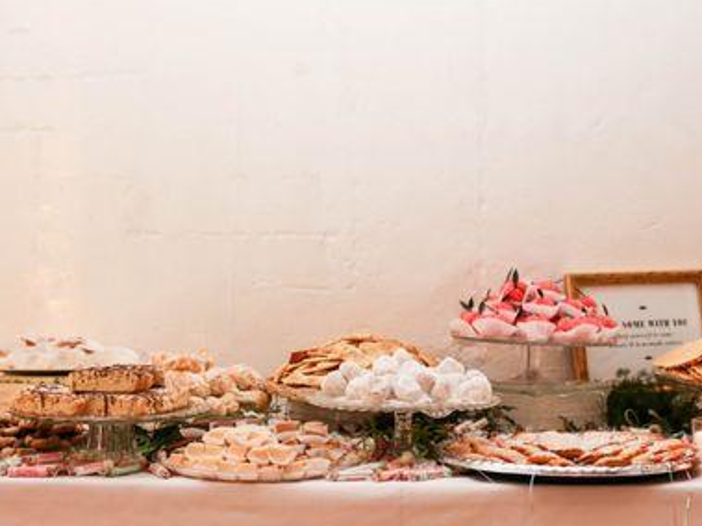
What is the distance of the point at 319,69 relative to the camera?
3455 mm

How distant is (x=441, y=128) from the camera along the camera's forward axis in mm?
3423

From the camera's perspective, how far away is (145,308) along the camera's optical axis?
351 centimetres

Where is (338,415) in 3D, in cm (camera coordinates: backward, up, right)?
(-294, -38, -3)

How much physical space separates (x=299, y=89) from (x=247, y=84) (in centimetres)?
15

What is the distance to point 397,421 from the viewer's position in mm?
2646

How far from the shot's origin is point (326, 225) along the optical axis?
11.4 feet

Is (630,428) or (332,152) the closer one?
(630,428)

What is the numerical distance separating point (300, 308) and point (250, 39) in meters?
0.81

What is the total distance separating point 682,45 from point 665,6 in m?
0.12

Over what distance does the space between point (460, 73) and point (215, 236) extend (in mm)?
867

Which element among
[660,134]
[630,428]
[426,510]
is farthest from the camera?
[660,134]

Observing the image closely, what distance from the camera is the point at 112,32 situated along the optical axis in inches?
138

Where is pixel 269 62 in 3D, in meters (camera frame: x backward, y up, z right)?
(-3.46, 0.59, -0.24)

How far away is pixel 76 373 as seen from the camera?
257 centimetres

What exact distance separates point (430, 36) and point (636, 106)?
64 centimetres

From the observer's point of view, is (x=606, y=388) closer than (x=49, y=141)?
Yes

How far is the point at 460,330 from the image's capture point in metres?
2.95

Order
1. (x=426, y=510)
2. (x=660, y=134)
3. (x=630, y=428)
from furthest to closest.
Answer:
(x=660, y=134), (x=630, y=428), (x=426, y=510)

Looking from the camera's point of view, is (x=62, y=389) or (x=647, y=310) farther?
(x=647, y=310)

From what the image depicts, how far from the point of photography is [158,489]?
2.46 meters

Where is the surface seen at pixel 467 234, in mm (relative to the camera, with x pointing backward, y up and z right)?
(-3420, 84, 343)

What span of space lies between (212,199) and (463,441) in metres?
1.25
